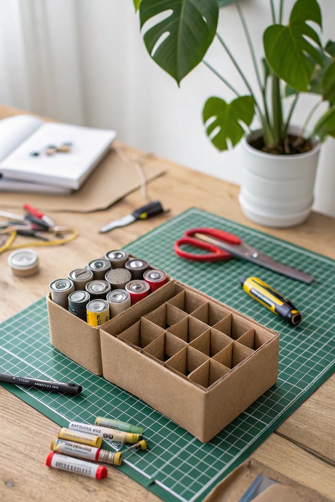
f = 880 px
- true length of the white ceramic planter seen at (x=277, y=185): 12.3 centimetres
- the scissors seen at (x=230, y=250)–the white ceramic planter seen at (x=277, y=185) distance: 10.3 centimetres
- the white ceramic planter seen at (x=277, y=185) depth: 107.3 centimetres
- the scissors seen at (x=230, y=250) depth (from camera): 104.6 centimetres
